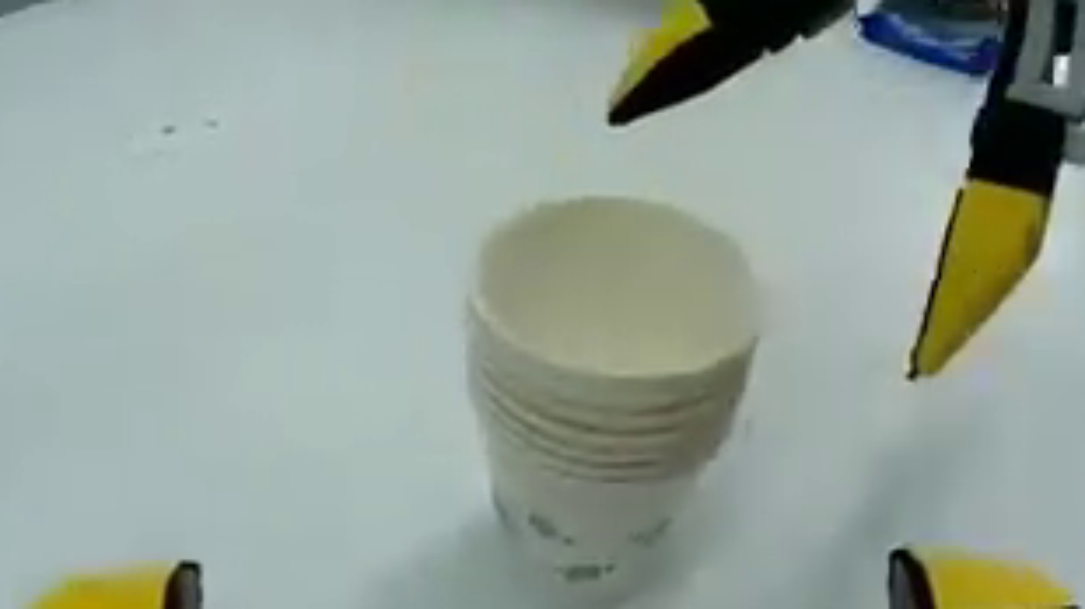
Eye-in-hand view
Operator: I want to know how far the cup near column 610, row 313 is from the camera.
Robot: Maybe 19.3 cm.
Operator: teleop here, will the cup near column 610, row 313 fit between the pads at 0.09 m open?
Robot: yes
